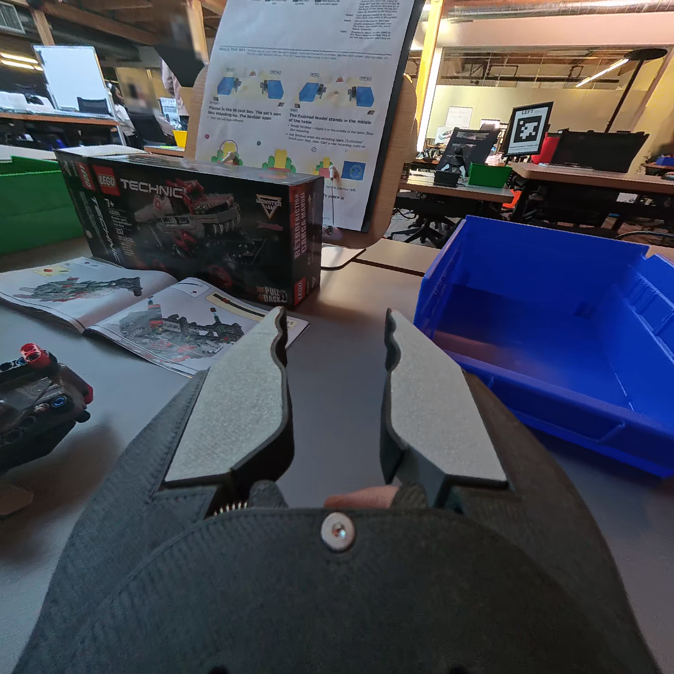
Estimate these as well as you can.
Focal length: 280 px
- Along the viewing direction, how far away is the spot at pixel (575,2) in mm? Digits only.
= 4048
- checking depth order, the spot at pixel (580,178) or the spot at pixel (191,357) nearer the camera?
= spot at pixel (191,357)
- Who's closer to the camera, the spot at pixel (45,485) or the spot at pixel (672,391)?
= spot at pixel (45,485)
